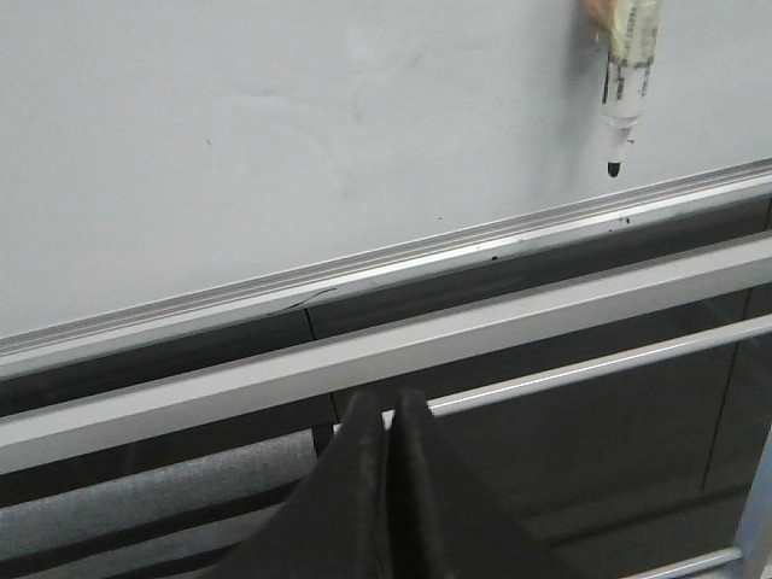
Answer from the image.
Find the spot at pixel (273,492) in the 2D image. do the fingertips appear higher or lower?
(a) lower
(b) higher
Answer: (b) higher
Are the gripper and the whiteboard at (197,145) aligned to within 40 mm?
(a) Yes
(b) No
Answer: (b) No
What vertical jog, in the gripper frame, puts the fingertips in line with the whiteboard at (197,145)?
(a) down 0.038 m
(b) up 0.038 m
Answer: (b) up 0.038 m
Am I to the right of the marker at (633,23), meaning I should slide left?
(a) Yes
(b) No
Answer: (b) No
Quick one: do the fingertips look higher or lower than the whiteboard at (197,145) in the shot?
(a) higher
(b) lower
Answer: (b) lower
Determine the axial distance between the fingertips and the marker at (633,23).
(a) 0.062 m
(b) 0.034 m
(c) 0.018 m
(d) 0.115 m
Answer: (d) 0.115 m
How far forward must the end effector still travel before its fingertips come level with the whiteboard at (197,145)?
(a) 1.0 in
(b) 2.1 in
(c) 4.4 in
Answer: (c) 4.4 in
